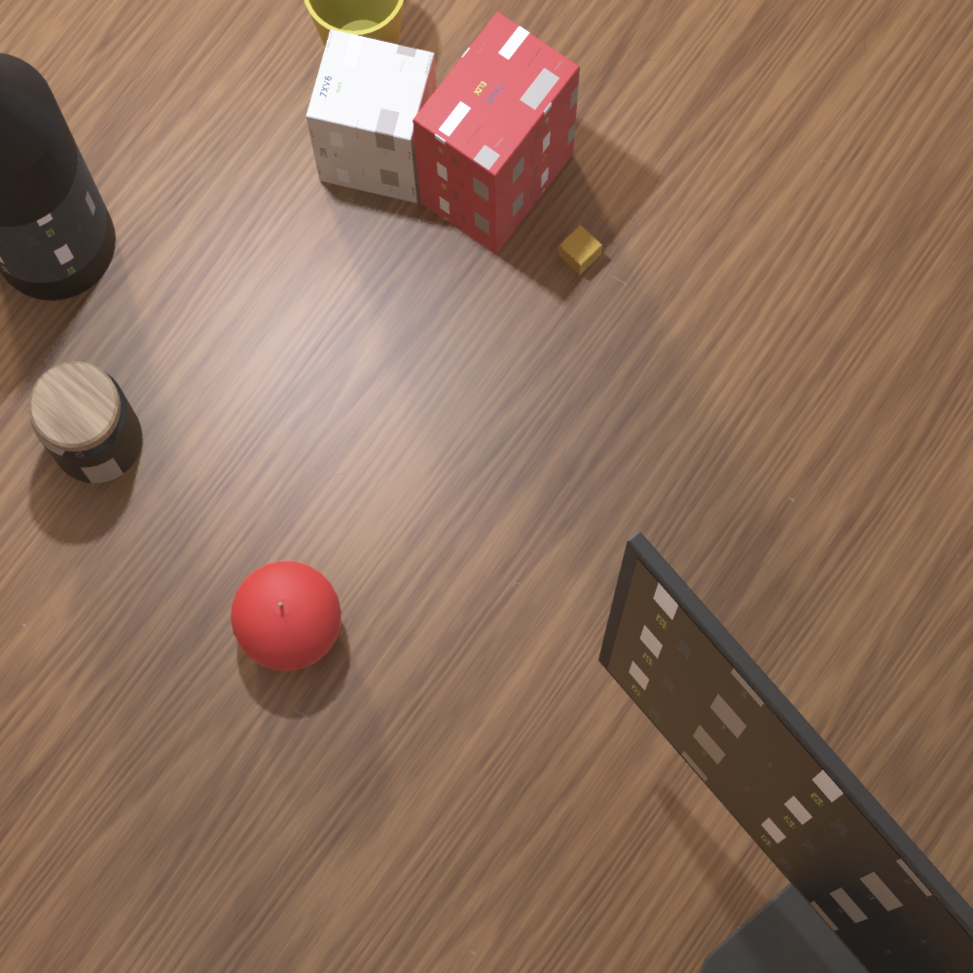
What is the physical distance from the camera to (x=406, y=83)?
1.60 m

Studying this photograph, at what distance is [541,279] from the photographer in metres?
1.69

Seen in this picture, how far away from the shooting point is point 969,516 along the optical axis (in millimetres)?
1649

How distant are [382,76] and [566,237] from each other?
180 mm

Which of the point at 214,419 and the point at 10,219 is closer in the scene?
the point at 10,219

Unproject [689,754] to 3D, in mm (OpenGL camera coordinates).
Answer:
(126, -166, -1470)

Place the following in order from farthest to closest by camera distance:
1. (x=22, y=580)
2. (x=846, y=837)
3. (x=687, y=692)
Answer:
(x=22, y=580)
(x=687, y=692)
(x=846, y=837)

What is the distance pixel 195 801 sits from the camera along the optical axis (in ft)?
5.27

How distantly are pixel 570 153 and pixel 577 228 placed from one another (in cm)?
6.2

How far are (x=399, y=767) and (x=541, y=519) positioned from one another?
7.79 inches

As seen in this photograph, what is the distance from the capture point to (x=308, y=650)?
1.58m

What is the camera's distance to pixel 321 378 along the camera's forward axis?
1675 millimetres

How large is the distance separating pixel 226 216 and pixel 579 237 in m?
0.26

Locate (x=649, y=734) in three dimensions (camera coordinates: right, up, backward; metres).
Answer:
(0.111, -0.168, -1.615)

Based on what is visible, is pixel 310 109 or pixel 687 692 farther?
pixel 310 109

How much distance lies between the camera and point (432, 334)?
66.22 inches

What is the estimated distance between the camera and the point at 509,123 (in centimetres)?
155.0
